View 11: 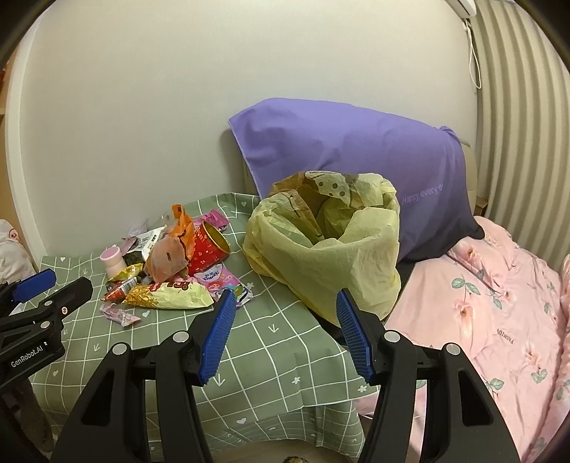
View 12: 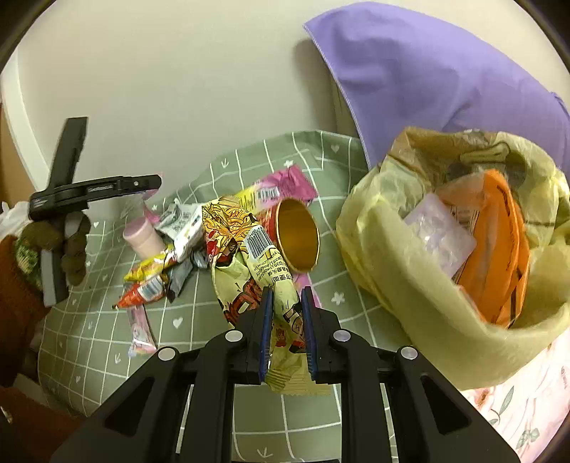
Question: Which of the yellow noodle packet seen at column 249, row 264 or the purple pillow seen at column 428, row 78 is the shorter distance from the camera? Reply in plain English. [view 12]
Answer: In the comparison between the yellow noodle packet seen at column 249, row 264 and the purple pillow seen at column 428, row 78, the closer to the camera is the yellow noodle packet.

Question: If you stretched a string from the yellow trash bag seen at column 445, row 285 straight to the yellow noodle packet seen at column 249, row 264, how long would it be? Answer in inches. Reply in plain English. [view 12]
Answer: The distance from the yellow trash bag seen at column 445, row 285 to the yellow noodle packet seen at column 249, row 264 is 4.3 inches.

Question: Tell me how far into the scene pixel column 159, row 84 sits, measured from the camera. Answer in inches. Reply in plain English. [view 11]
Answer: Pixel column 159, row 84 has a depth from the camera of 13.0 inches.

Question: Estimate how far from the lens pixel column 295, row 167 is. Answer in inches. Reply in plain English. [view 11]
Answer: The scene depth at pixel column 295, row 167 is 17.5 inches.

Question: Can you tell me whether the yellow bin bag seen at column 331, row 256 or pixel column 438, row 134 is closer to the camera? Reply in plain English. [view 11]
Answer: From the camera's viewpoint, the closer of the yellow bin bag seen at column 331, row 256 and pixel column 438, row 134 is the yellow bin bag seen at column 331, row 256.

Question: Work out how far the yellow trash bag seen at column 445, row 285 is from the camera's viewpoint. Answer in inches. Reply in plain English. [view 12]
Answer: Relative to the camera, the yellow trash bag seen at column 445, row 285 sits at a depth of 3.5 inches.

